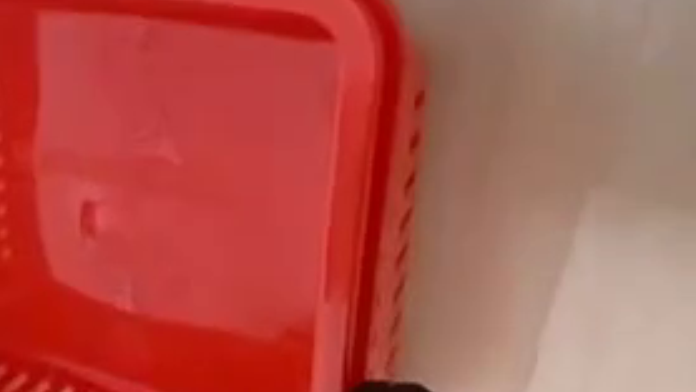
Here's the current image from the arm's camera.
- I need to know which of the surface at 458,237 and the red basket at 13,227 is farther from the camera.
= red basket at 13,227
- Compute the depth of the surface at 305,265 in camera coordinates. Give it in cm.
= 16.5
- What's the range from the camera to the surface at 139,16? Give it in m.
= 0.165
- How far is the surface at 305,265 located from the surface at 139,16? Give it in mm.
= 59
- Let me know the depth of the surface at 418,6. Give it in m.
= 0.145
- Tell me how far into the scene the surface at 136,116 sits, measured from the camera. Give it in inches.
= 6.8
